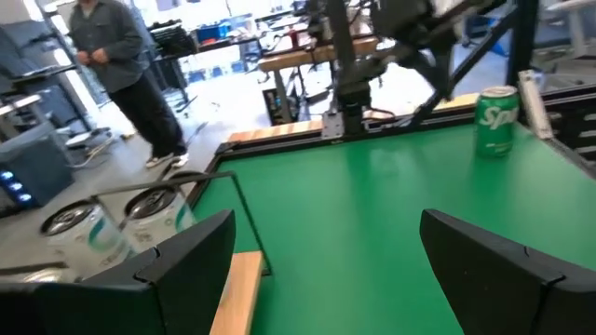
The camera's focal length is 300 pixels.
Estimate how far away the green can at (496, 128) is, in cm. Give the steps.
Physical size ≈ 13.1 cm
Edge pixels: (496, 86), (496, 155)
Apparent size = 155 − 86 = 69 px
Distance from the camera = focal length × physical size ÷ apparent size = 300 × 13.1 ÷ 69 = 57.0 cm
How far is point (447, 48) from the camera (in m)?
0.35
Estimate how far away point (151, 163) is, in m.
3.24
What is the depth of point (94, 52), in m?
2.29
